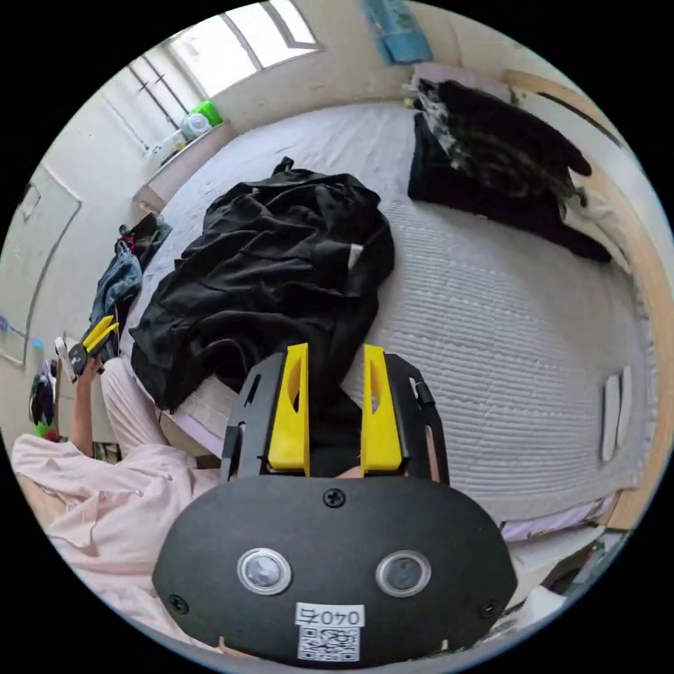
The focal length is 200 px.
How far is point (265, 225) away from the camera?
0.356m

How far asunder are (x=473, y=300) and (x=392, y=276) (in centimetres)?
12.8

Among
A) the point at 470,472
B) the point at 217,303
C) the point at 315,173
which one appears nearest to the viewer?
the point at 470,472

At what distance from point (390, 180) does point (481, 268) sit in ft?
0.982

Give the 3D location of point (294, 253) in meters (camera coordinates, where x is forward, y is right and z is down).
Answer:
(0.311, -0.075, -0.156)

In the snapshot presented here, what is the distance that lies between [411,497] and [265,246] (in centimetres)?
41.3

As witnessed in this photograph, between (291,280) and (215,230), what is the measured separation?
14.94 inches

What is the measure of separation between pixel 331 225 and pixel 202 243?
0.399 meters

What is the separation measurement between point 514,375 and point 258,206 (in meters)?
0.600

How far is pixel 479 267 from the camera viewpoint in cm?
25.5

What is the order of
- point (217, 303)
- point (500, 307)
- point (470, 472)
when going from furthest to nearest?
point (217, 303) → point (500, 307) → point (470, 472)

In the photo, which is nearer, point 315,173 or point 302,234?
point 302,234

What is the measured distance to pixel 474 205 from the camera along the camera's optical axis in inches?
10.08

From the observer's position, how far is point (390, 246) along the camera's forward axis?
273 mm

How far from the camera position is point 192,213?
1.964 feet

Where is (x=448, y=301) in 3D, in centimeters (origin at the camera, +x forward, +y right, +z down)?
(25.1, 15.7, -6.1)

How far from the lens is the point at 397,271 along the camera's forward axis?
0.283 meters

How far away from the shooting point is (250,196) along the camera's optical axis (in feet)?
1.339

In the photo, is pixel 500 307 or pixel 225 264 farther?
pixel 225 264

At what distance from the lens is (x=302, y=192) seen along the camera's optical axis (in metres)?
0.354

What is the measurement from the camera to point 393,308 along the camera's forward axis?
0.268 metres

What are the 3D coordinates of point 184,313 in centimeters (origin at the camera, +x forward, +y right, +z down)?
(34.4, -32.9, -6.7)
